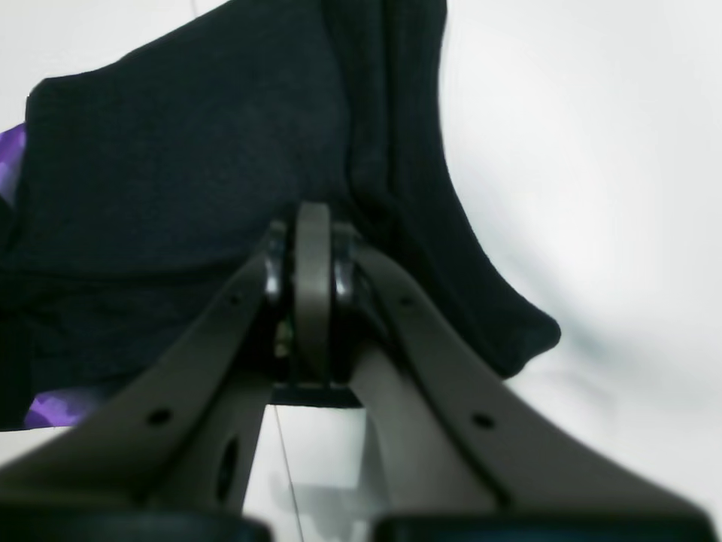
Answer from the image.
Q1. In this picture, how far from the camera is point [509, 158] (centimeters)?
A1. 17.3 cm

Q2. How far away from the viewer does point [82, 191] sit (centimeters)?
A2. 19.0 cm

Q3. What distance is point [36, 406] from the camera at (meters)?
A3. 0.198 m

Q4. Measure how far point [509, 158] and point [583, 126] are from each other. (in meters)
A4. 0.028 m

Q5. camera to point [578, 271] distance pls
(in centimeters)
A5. 16.7 cm

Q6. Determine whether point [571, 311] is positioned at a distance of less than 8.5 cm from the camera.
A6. Nope

